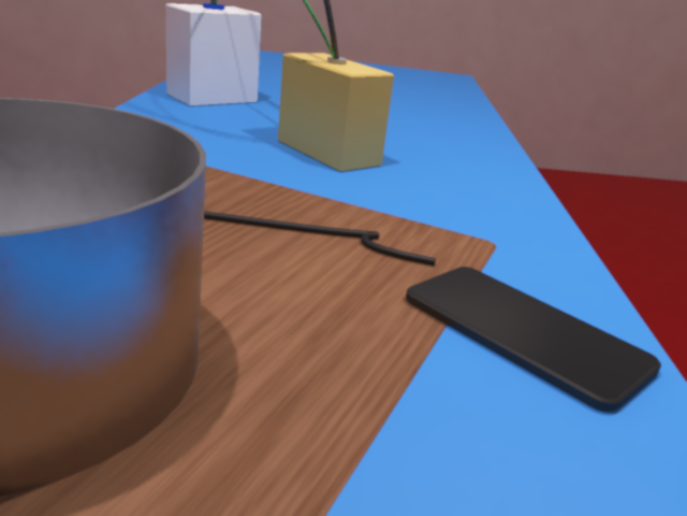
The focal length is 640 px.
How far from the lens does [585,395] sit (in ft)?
1.158

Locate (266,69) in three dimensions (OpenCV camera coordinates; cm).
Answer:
(-14.4, -35.4, 119.7)

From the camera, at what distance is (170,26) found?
87.2 centimetres

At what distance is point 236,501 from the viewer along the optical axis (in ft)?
0.878

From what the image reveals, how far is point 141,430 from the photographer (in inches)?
11.51

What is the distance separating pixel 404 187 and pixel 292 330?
0.308m

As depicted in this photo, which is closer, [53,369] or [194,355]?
[53,369]

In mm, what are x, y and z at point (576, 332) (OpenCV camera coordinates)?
(150, 48, 409)

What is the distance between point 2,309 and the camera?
0.222 meters

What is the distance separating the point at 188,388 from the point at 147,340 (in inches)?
2.49

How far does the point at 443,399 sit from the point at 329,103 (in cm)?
41.2

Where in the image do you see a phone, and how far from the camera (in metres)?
[538,337], 0.399 metres

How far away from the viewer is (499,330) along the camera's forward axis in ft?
1.317

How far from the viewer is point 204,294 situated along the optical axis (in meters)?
0.420

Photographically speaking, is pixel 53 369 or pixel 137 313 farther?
pixel 137 313

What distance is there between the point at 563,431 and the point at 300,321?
0.543ft

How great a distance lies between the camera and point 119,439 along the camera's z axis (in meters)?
0.282
